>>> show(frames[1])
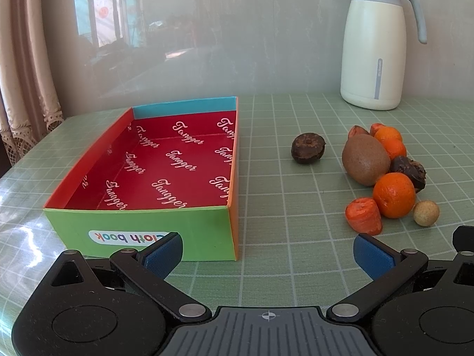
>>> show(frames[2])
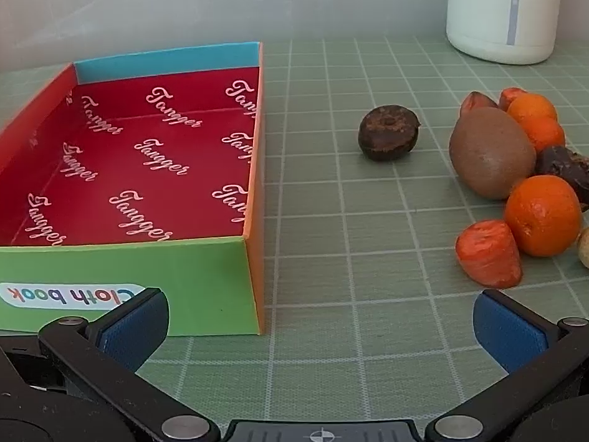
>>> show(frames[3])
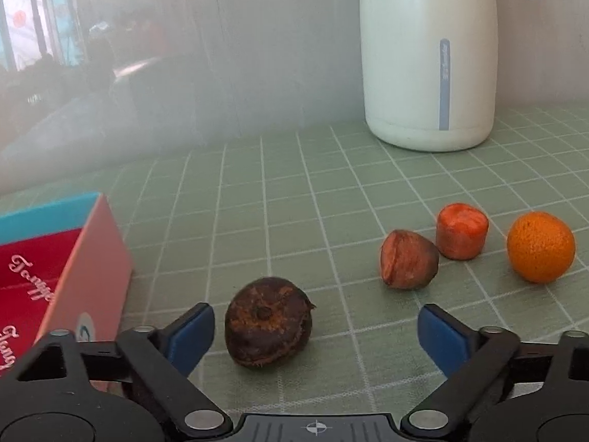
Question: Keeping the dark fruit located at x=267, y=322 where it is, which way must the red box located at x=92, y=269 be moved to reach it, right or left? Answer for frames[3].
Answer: right

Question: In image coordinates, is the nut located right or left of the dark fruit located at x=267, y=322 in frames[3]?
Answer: right

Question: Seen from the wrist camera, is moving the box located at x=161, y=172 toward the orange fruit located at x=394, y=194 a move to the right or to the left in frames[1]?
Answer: right

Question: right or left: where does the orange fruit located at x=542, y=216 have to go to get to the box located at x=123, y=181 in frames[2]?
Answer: left

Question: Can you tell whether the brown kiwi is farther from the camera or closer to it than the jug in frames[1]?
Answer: closer

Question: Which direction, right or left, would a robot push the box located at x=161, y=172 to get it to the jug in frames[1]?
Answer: right

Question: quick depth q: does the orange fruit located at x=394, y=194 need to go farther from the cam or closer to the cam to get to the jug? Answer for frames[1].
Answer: farther

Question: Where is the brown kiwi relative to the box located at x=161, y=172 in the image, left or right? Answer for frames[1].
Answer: right

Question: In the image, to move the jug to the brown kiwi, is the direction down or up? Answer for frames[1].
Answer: down

